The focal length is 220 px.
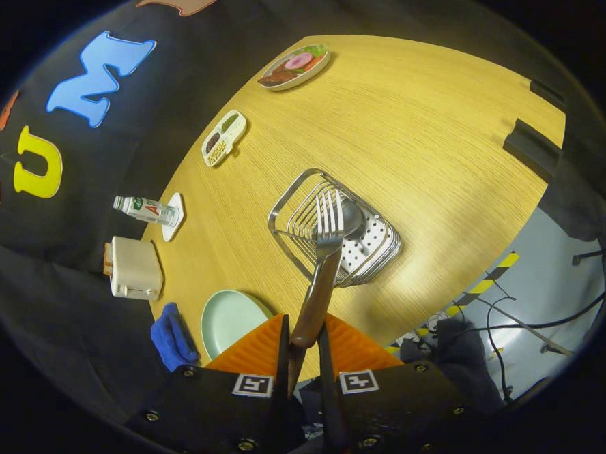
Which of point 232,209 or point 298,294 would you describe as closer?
point 298,294

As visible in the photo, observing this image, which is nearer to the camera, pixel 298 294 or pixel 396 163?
pixel 396 163

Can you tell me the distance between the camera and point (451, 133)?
20.6 cm

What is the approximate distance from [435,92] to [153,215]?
747 millimetres

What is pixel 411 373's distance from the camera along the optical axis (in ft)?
0.199

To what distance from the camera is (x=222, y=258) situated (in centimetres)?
42.7

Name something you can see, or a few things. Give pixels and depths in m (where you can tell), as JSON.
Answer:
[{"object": "tabletop", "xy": [418, 131], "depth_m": 0.235}, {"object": "single wire cutlery holder", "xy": [377, 244]}]

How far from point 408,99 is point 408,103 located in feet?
0.036

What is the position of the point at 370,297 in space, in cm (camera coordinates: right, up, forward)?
(7.6, -9.0, 23.1)

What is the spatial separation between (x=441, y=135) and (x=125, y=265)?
822 mm

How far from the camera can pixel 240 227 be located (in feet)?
1.356

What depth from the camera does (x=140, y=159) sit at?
2.150 feet

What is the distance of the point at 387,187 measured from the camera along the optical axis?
251 millimetres

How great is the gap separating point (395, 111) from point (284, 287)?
336 millimetres

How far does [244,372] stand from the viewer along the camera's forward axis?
7.3cm

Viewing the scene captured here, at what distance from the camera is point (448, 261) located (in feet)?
0.617

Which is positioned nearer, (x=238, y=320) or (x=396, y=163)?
(x=396, y=163)

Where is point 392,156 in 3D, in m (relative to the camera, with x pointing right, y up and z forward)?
(0.113, 0.102, 0.253)
